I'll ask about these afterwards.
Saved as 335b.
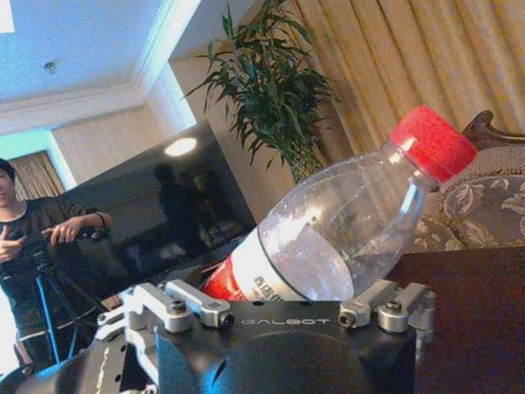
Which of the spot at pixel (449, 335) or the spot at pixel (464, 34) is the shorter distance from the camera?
the spot at pixel (449, 335)
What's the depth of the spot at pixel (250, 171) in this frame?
about 2.92 m
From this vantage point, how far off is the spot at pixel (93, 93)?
about 3.00 m
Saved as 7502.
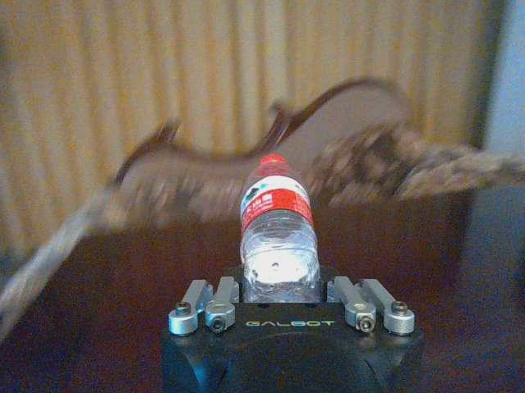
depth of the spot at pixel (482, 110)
about 2.50 m
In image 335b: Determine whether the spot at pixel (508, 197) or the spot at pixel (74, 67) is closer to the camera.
the spot at pixel (508, 197)
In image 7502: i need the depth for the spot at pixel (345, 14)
about 2.18 m
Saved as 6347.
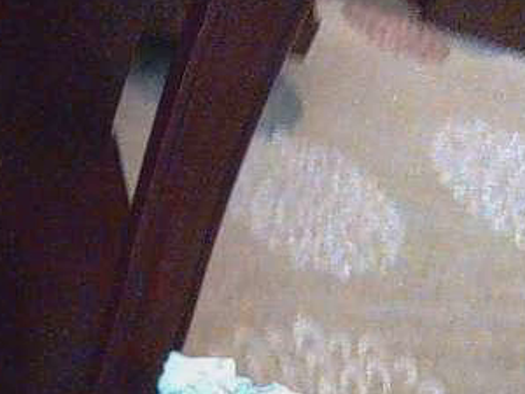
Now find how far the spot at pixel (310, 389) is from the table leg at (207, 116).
about 0.44 m
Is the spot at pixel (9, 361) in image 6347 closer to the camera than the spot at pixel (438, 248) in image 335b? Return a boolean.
true
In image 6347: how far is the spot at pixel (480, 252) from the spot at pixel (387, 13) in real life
about 0.91 m
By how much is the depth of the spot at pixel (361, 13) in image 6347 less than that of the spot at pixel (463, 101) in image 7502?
0.71 m
